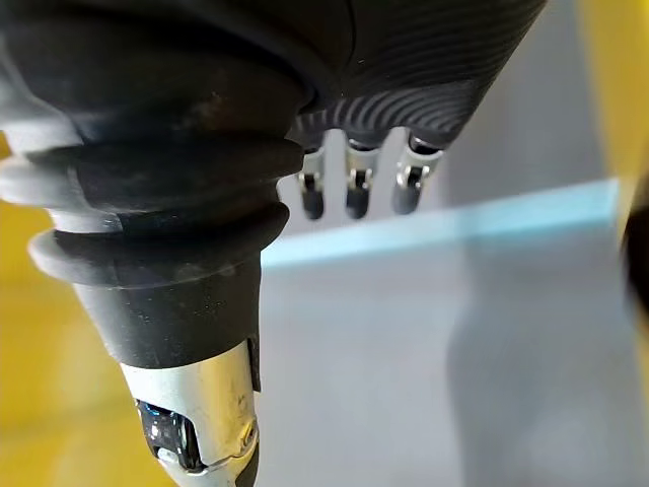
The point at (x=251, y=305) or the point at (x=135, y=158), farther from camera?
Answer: point at (x=251, y=305)
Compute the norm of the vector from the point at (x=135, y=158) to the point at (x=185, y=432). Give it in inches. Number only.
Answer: 3.0
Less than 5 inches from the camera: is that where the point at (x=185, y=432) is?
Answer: yes
